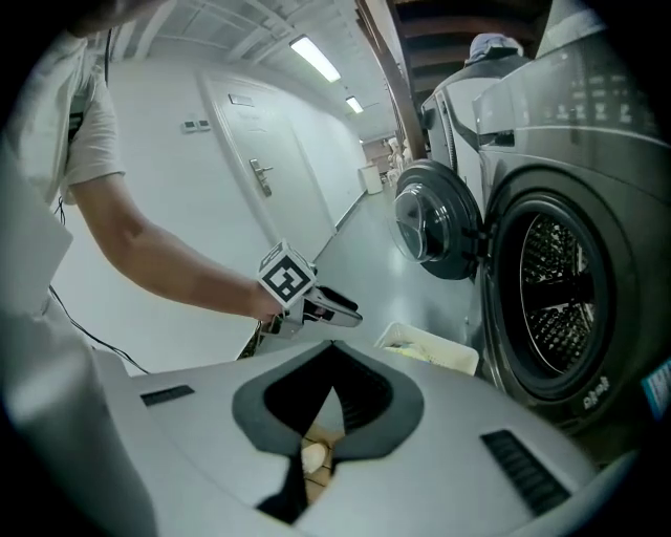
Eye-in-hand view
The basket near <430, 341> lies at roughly 1.8 feet from the camera.
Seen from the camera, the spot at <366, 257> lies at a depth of 4.9 feet.
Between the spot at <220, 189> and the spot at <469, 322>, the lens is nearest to the spot at <469, 322>.
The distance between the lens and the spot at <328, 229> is 7.0 feet.
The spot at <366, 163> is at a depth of 15.1 feet.
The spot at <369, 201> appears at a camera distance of 10.9 feet.
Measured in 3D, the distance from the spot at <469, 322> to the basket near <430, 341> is 0.8 feet.
